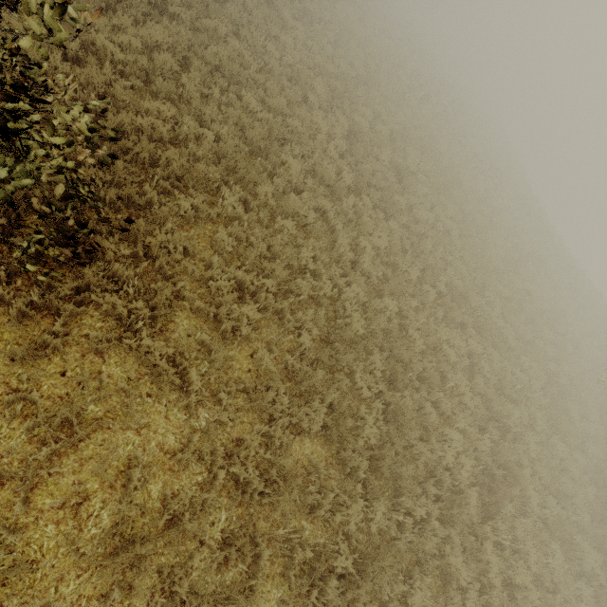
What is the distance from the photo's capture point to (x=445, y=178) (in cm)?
1514

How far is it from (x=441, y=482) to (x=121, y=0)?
12.7m

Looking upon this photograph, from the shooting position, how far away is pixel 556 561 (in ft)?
22.4

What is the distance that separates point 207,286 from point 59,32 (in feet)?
11.0

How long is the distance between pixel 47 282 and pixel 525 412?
11235 mm

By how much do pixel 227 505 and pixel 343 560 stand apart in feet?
5.59

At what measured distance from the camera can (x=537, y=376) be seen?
35.4ft

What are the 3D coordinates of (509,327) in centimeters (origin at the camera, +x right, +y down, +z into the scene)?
(780, 91, 1147)

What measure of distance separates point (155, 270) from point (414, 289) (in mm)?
7065

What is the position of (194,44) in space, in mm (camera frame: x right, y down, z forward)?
(-2762, -6597, 7719)

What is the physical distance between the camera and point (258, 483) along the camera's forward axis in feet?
12.9

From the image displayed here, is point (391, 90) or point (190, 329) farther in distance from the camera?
point (391, 90)

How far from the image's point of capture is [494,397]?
7.93 m

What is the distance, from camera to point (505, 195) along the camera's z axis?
22547 mm

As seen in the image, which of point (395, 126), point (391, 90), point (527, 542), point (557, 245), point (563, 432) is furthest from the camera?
point (557, 245)

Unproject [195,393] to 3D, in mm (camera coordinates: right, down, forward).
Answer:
(-1401, 1167, 3951)

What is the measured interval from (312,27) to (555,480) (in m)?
19.4

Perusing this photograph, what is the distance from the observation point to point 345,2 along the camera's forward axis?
19.5 meters

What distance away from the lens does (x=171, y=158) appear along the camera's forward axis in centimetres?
550

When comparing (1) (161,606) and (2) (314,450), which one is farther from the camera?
(2) (314,450)

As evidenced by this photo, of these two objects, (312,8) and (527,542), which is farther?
(312,8)

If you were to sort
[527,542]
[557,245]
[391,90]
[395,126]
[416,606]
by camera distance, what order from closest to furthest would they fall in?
[416,606]
[527,542]
[395,126]
[391,90]
[557,245]
